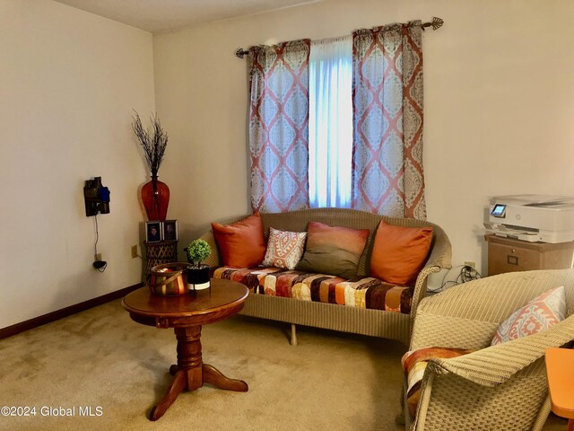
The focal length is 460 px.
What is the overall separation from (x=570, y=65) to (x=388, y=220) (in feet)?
5.13

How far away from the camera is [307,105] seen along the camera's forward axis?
3.83 meters

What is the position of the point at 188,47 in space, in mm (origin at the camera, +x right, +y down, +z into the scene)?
(-960, -1644, 4453)

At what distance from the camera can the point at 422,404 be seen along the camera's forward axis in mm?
1479

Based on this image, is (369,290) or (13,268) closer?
(369,290)

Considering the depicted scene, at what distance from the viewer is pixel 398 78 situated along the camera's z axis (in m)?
3.49

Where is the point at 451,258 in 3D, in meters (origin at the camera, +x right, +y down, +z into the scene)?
(1.14, 0.29, 3.14)

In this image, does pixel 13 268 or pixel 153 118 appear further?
pixel 153 118

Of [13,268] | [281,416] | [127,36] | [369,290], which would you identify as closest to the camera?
[281,416]

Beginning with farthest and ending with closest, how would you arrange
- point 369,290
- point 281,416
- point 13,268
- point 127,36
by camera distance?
point 127,36, point 13,268, point 369,290, point 281,416

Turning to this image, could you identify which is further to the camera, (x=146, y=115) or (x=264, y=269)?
(x=146, y=115)

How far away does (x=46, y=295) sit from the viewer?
3.71 meters

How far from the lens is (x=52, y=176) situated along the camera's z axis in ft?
12.2

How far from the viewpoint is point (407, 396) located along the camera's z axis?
1658mm

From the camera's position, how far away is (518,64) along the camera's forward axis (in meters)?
3.14

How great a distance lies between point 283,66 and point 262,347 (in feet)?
7.60

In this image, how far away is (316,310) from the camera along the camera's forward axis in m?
3.06

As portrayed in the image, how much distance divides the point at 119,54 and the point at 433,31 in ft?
9.26

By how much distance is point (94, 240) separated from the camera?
4.11 meters

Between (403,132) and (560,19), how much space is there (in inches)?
48.1

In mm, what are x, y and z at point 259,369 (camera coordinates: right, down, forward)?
(-168, 946, 2803)

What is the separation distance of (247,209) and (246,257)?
800 millimetres

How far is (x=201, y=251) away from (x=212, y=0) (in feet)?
7.61
